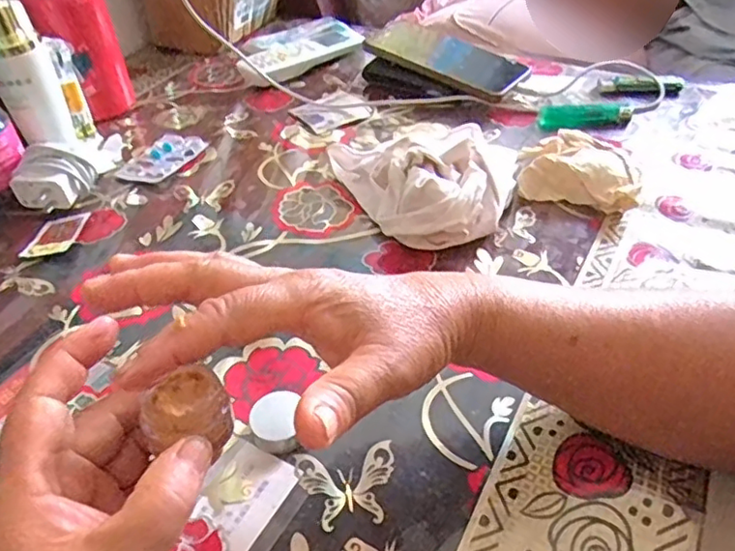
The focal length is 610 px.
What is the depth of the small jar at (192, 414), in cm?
23.5
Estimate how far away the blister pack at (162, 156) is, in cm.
57.5
